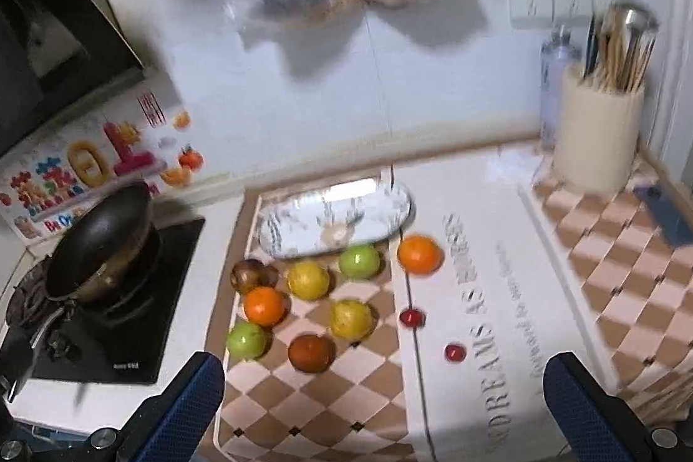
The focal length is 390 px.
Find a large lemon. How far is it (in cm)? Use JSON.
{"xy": [308, 278], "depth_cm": 55.3}
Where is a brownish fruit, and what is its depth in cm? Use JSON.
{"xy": [311, 354], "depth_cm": 47.4}
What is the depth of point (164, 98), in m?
0.653
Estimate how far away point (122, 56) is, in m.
0.491
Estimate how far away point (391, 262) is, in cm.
60.6
